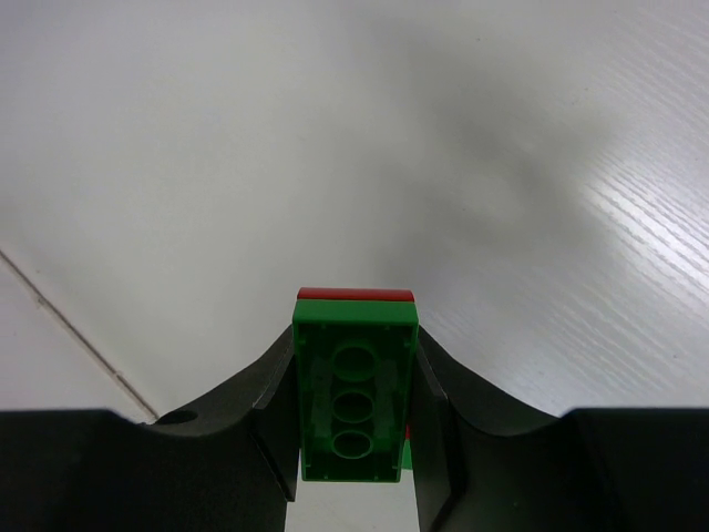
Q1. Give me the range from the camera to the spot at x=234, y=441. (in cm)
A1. 6.2cm.

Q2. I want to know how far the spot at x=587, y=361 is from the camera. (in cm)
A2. 22.3cm.

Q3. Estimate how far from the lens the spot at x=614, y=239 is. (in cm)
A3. 20.7cm.

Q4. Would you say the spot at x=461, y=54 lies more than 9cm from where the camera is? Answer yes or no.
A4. Yes.

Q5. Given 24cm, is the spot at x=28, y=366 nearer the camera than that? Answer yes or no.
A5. No.

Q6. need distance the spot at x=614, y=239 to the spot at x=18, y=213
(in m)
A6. 0.466m.

